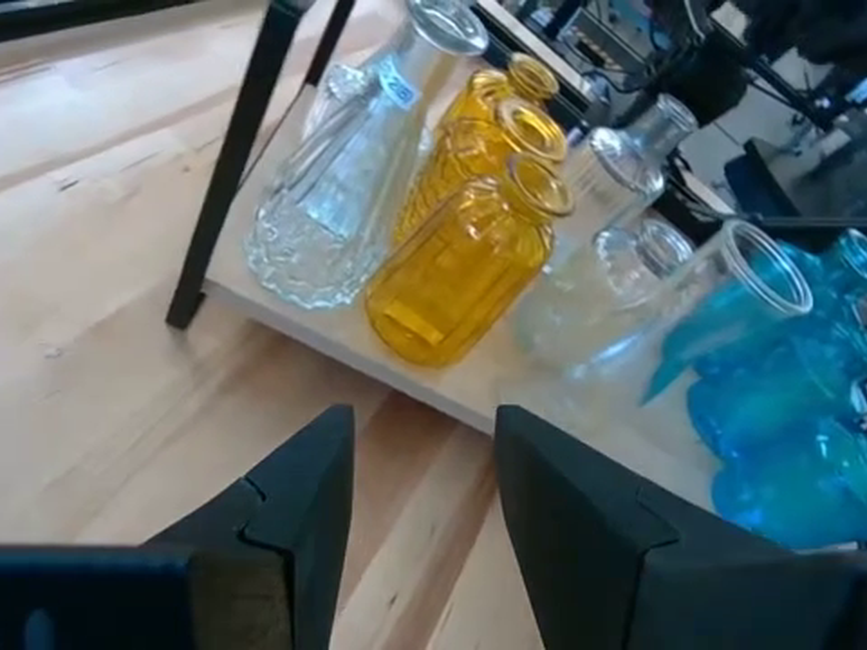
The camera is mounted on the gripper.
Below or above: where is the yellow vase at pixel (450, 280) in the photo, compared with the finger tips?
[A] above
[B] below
[A]
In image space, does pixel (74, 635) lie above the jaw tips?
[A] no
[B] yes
[A]
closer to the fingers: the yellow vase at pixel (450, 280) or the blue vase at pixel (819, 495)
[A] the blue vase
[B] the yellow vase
[B]
